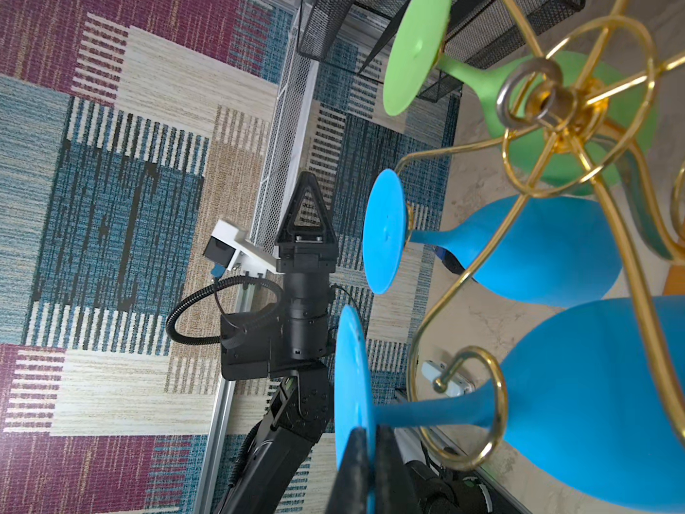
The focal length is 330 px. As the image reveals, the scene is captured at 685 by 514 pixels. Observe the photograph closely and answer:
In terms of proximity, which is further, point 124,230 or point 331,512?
point 124,230

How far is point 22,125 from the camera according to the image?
1.880 ft

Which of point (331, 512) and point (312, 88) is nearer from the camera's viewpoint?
point (331, 512)

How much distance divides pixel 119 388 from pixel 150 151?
40.2 cm

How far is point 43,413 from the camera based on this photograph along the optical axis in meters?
0.592

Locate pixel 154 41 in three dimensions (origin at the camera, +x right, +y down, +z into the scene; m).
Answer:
(-0.332, -0.359, 0.625)

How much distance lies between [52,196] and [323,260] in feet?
1.700

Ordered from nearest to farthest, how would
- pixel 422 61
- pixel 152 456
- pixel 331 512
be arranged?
pixel 331 512, pixel 422 61, pixel 152 456

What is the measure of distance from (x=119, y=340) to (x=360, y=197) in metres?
0.532

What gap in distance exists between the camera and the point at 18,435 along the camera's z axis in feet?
1.914

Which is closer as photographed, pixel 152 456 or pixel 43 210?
pixel 43 210

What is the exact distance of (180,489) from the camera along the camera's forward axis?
66.2 cm

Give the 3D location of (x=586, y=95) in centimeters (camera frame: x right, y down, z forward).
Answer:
(8.4, -5.1, 10.5)

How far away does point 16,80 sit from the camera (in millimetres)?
570

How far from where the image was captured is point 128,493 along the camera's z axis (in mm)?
634

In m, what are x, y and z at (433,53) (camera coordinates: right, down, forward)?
(0.049, -0.101, 0.172)

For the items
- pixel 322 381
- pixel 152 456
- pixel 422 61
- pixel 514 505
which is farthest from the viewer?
pixel 152 456

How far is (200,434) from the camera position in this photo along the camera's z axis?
669 millimetres

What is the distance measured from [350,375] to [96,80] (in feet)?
2.338

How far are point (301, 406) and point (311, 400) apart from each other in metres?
0.012

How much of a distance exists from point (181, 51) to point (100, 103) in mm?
164

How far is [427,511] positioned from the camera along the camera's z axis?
41.9 centimetres

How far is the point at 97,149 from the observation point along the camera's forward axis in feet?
1.984
